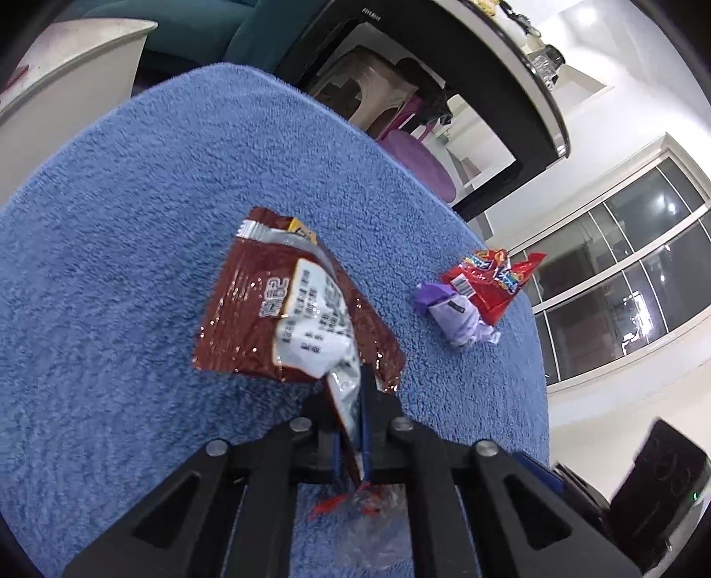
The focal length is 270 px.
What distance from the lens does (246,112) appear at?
166 mm

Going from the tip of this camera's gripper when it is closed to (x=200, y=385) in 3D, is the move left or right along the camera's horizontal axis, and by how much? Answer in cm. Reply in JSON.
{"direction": "left", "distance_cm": 5.8}

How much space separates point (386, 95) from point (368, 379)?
0.959 metres

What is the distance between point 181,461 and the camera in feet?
0.239

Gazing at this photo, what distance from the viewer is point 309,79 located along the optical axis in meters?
0.760

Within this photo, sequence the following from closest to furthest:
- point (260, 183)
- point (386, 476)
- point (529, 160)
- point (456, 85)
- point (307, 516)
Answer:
point (386, 476) → point (307, 516) → point (260, 183) → point (456, 85) → point (529, 160)

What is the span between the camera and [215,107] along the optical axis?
147 millimetres

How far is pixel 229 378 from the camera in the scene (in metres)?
0.099

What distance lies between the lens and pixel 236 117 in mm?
157

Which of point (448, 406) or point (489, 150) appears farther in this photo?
point (489, 150)

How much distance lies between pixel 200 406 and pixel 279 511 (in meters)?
0.059

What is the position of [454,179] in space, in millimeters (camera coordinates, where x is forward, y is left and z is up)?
(2226, -959, 1113)

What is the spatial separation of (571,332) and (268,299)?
1.879 meters

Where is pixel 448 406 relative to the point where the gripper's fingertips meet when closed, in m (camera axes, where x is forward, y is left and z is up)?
(0.045, -0.070, -0.041)

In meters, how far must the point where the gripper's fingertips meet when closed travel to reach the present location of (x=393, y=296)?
0.070

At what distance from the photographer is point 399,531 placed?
0.361 ft

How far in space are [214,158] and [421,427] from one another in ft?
0.566

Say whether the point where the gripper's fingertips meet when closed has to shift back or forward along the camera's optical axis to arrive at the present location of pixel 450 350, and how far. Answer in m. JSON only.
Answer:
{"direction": "forward", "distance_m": 0.071}

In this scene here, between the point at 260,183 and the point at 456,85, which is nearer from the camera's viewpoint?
the point at 260,183

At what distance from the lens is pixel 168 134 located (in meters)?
0.116

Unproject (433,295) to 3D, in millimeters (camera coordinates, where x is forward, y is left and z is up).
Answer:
(185, -58, 2)

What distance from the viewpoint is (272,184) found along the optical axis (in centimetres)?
15.5

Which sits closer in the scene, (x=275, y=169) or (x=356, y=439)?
(x=356, y=439)

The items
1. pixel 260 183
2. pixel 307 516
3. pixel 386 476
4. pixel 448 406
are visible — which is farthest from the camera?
pixel 448 406

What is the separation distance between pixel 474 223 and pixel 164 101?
2215 millimetres

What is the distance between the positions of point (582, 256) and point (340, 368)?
6.792 ft

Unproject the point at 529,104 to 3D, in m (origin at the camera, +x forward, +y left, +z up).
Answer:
(0.412, -0.419, 0.457)
